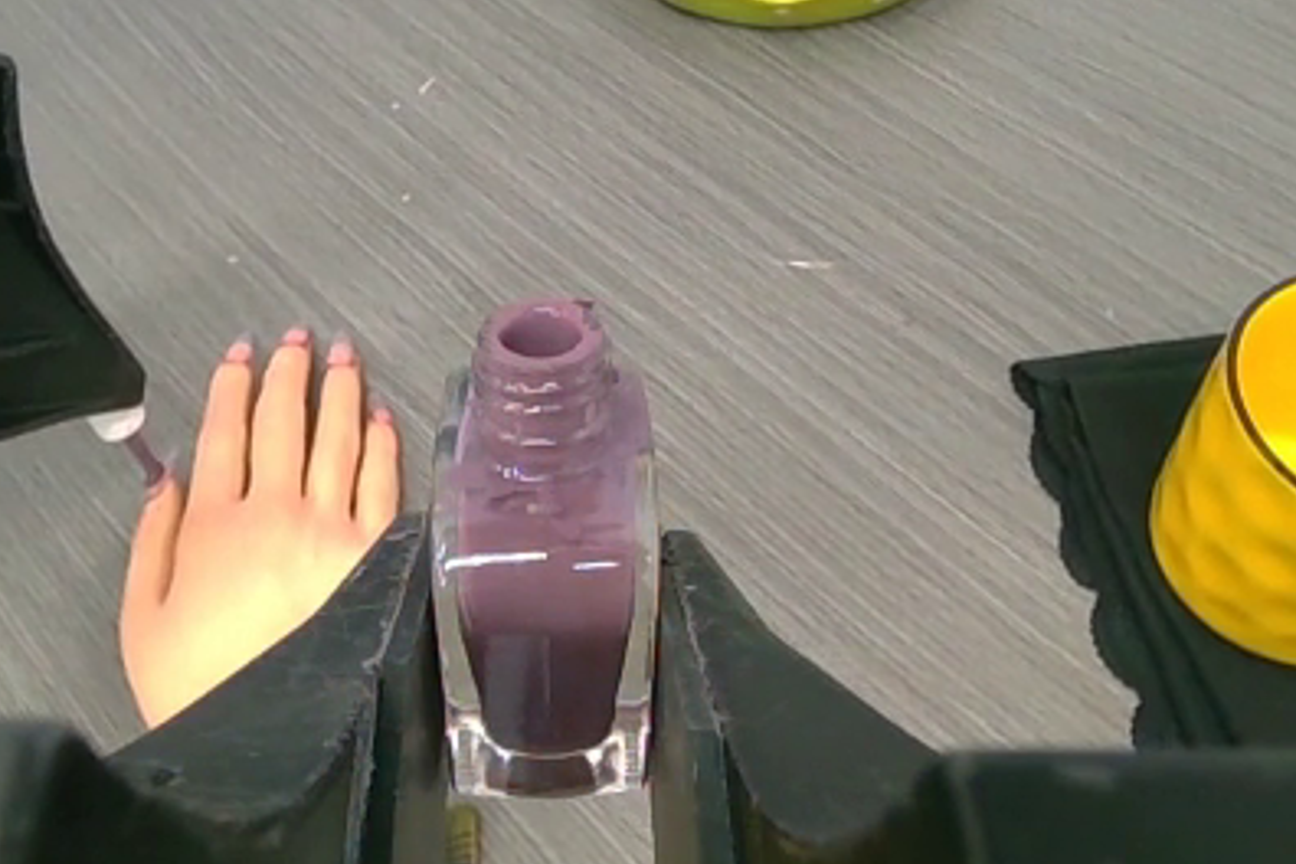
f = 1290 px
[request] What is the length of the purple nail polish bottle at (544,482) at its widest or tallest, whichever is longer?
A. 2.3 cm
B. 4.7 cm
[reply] B
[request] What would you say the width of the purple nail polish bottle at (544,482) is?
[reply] 1.9 cm
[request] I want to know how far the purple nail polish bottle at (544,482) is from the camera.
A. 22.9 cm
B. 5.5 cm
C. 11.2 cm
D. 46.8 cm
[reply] C
